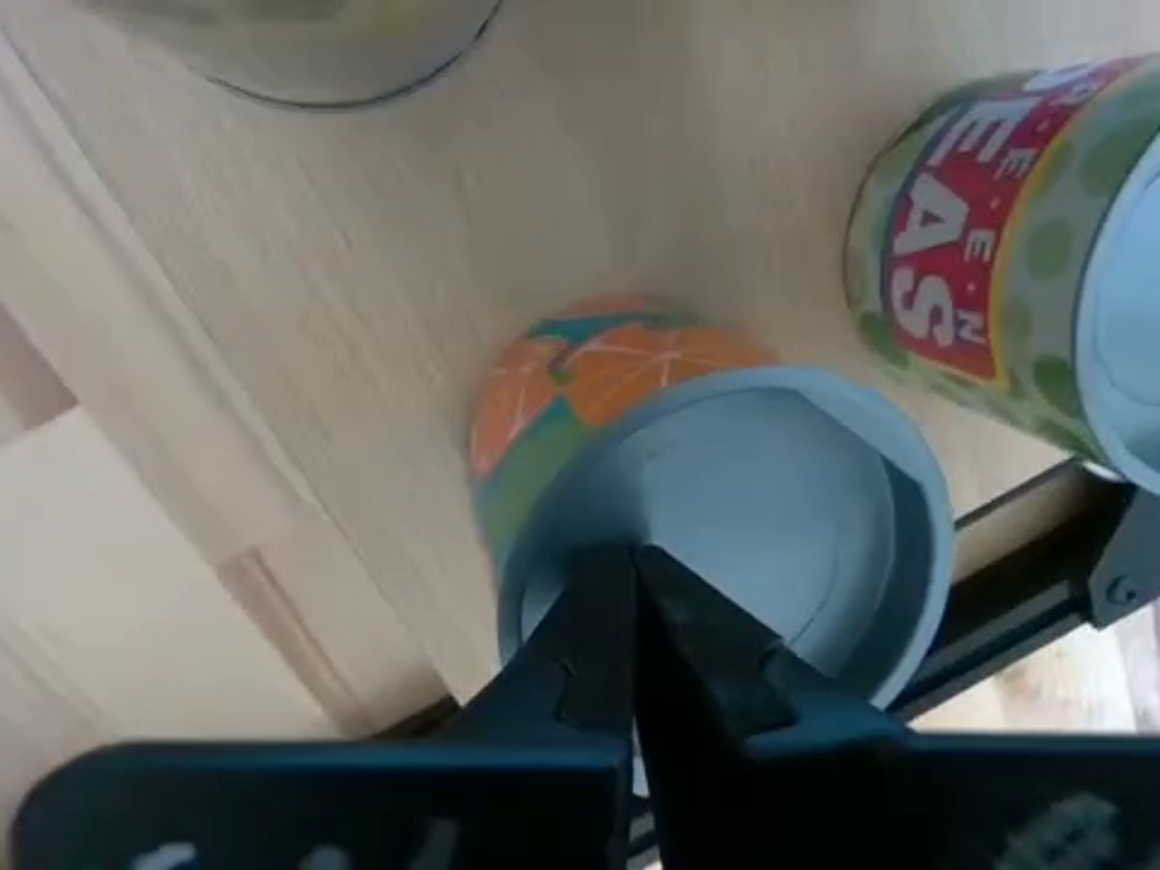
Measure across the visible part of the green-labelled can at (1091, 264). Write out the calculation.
Real size: about 5.9 cm
Endpoints: (1091, 64), (1091, 460)
Size in the image = 460 - 64 = 396 px
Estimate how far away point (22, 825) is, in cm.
3.6
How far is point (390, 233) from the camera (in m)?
0.143
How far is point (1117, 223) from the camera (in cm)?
9.8
